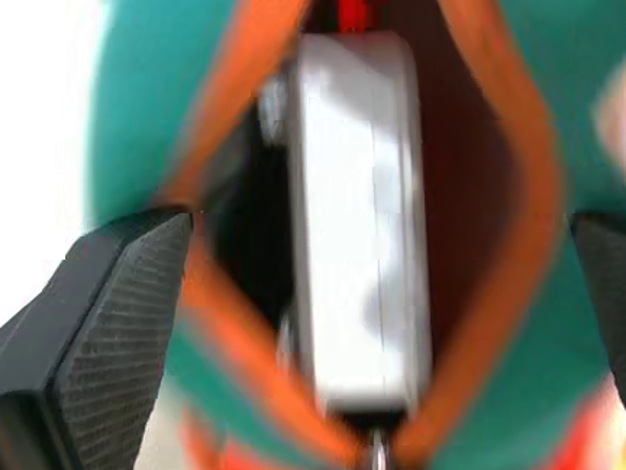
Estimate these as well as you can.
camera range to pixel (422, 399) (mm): 114
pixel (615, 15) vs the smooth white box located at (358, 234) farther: smooth white box located at (358, 234)
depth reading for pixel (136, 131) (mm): 95
